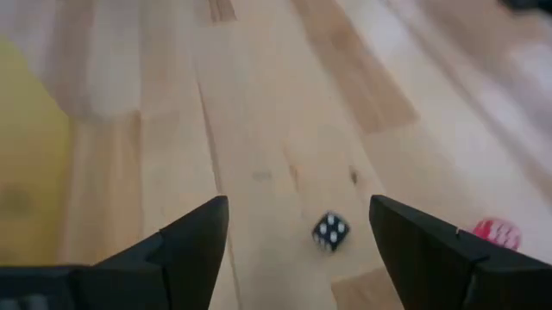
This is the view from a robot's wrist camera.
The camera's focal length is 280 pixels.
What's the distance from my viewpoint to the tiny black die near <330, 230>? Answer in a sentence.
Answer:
Its depth is about 13.9cm.
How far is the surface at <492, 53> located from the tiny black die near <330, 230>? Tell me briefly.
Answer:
Straight line: 18.5cm.
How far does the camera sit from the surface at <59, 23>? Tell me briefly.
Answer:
Estimated at 26.6cm.
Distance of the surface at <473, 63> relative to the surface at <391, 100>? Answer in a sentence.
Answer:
My estimate is 7.2cm.
